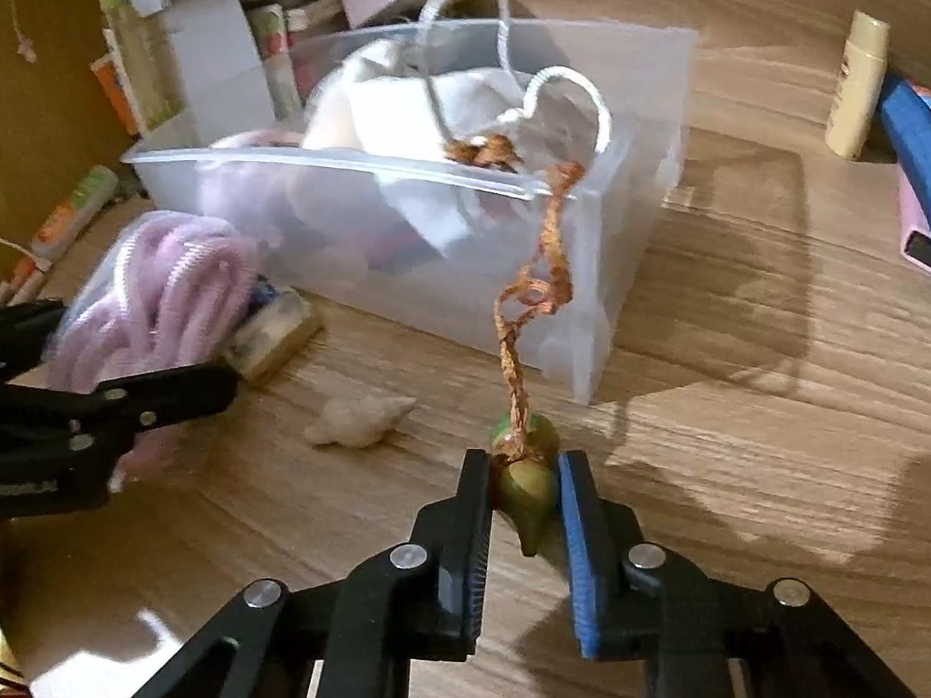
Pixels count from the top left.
Prompt: Suppose the hose bag @ (152, 301) gets bumped rightward in the photo. Does that move it toward the centre?
Response: Yes.

Prompt: If the cream bottle @ (862, 86) were slid straight up to the top edge of the photo, would it still be in the right half?
Response: Yes.

Prompt: In the camera's view, which way would the cream bottle @ (862, 86) need to slide to line up with the seashell: right or left?
Response: Left.

Prompt: Would the hose bag @ (152, 301) be cut away before the middle if you cropped the photo bit by bit from its left side?
Response: Yes.

